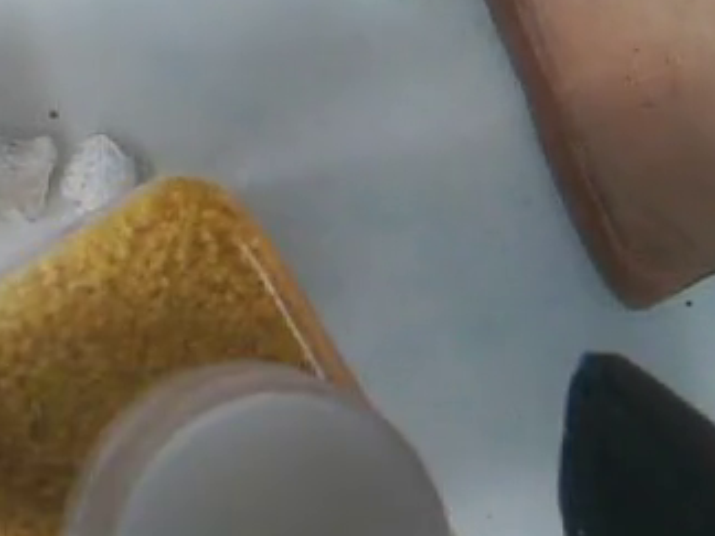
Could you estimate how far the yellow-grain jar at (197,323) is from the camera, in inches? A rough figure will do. ~5 inches
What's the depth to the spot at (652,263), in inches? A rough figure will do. ~12 inches
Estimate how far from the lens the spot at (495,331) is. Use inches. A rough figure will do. ~12 inches
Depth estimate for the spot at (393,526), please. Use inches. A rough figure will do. ~4 inches
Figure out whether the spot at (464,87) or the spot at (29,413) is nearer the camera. The spot at (29,413)
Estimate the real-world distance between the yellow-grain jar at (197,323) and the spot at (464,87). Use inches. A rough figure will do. ~7 inches
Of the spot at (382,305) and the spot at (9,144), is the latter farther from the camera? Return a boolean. False
